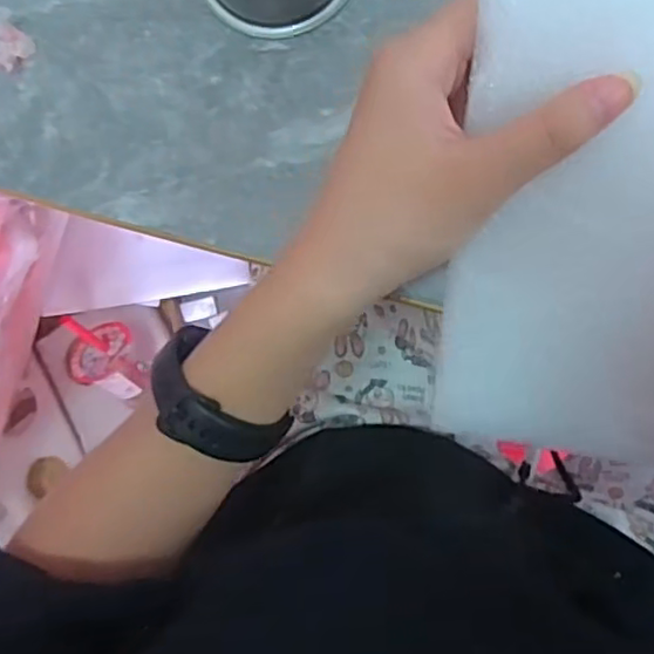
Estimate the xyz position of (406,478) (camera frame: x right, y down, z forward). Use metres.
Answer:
(0.044, 0.083, 0.403)

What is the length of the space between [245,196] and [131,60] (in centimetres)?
8.6

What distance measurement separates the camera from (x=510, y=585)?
35.3 cm

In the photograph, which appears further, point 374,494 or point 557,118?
point 374,494

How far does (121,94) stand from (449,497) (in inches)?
10.33

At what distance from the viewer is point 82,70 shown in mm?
339

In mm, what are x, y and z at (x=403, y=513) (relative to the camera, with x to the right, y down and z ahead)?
(40, 95, 376)

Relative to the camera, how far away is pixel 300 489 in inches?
16.34

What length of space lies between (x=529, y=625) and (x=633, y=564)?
16.4 centimetres

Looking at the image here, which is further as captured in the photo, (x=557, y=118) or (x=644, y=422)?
(x=644, y=422)

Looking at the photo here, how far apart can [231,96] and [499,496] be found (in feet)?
0.832

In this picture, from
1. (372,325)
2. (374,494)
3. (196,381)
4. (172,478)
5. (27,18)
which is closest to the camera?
(196,381)

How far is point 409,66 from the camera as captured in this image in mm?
223

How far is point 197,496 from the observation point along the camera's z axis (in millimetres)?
304

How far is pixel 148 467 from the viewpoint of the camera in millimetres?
303

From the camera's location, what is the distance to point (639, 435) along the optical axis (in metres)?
0.297

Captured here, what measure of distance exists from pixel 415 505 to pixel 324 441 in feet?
0.323

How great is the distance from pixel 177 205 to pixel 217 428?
116 mm

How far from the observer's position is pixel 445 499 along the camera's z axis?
38.8 cm

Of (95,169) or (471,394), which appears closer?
(471,394)

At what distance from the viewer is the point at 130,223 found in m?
0.336

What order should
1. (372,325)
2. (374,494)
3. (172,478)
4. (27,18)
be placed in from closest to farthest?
1. (172,478)
2. (27,18)
3. (374,494)
4. (372,325)

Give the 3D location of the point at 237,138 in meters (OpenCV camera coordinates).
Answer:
(-0.041, -0.086, 0.328)
